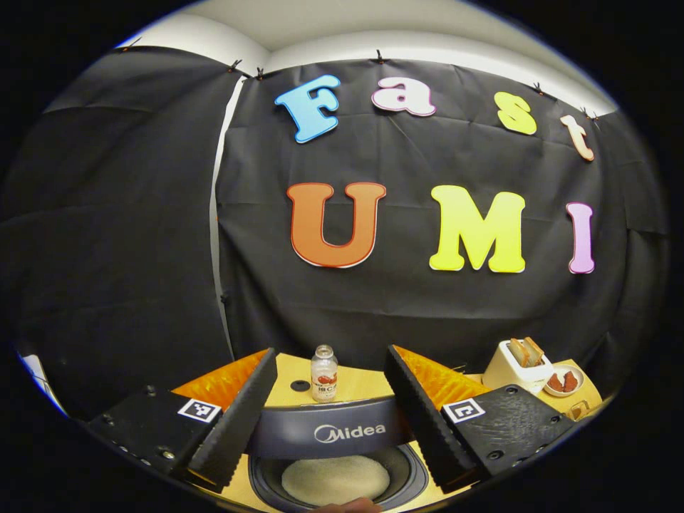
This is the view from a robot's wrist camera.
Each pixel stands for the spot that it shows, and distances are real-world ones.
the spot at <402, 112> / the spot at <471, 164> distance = 29.9 cm
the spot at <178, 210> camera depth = 59.1 cm
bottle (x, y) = <325, 373>
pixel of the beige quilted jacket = not in this picture
